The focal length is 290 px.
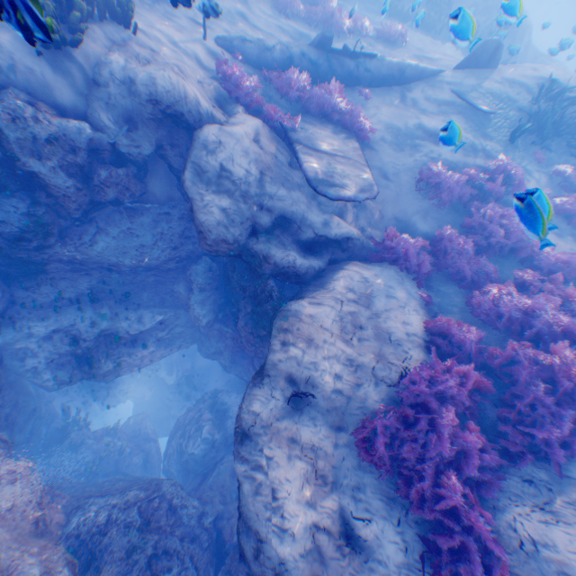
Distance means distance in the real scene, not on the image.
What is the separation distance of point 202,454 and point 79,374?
5.02 meters

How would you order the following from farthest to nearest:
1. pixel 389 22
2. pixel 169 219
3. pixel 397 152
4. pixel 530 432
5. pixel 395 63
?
pixel 389 22 > pixel 395 63 > pixel 397 152 > pixel 169 219 > pixel 530 432

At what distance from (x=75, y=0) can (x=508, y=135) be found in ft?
41.4

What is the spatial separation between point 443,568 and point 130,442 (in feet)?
38.1

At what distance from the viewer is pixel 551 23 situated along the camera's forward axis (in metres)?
57.4

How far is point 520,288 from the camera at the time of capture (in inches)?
297

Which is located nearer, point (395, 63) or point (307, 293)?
point (307, 293)

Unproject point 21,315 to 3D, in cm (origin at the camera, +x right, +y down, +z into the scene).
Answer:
(-775, 80, 836)

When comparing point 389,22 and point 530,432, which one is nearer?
point 530,432

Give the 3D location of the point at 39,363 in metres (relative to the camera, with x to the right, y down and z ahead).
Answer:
(-7.30, 2.21, 8.45)

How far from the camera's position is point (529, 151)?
9742mm

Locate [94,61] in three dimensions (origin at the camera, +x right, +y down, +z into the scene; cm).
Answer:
(-412, -483, 614)

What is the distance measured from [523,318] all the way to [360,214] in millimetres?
4650

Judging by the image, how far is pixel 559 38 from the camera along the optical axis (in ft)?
164

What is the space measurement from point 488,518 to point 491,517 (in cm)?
21

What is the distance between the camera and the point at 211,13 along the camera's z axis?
22.0 feet

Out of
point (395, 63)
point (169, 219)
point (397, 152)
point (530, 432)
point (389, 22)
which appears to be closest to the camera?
point (530, 432)

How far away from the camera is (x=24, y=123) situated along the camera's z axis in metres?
5.33

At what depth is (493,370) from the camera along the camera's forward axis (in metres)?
6.13

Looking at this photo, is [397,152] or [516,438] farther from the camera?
[397,152]

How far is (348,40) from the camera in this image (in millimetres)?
11867

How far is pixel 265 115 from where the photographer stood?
7980 millimetres

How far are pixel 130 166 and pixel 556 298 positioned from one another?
34.6 feet
